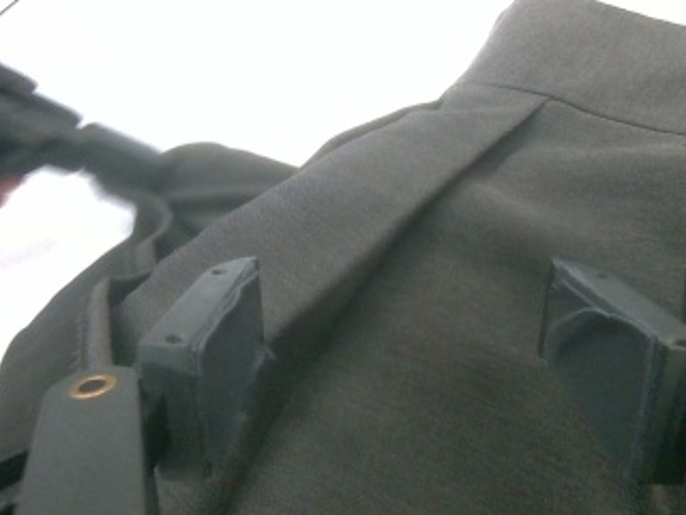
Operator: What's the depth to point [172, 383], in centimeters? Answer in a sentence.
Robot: In this image, the depth of point [172, 383] is roughly 6.9 centimeters.
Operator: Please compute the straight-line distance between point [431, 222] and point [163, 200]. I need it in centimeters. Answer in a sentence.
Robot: Point [431, 222] and point [163, 200] are 14.9 centimeters apart.
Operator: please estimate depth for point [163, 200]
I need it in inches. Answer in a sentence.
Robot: The camera sees point [163, 200] at a depth of 10.1 inches.
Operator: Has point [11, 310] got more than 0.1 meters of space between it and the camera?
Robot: yep
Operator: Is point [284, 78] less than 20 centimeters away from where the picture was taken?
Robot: nope
